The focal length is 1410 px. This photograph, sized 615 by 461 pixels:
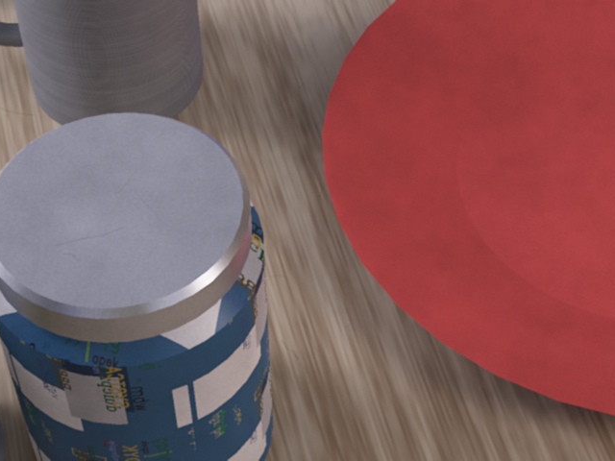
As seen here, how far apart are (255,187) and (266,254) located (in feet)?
0.11

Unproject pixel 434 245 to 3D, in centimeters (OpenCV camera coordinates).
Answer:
(4.8, 0.6, 52.8)

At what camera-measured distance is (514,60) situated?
1.961 feet

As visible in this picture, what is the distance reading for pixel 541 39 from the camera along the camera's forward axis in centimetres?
60.4

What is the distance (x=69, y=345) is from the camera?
0.39 meters

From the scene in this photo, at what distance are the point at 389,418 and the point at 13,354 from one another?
0.15 m

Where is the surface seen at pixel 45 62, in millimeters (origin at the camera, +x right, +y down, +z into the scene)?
(-104, -67, 558)

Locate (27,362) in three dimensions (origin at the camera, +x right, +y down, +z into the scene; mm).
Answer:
(-79, 38, 399)

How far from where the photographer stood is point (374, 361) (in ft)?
1.67

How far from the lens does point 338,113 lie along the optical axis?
557 millimetres

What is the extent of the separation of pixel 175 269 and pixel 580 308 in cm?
19.4

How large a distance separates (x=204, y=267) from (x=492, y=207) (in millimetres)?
196

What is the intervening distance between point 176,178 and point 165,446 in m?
0.08

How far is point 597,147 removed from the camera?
0.57 m

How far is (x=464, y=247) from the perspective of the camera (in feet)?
1.75

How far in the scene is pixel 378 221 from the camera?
527 millimetres

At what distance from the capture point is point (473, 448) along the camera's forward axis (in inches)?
19.11
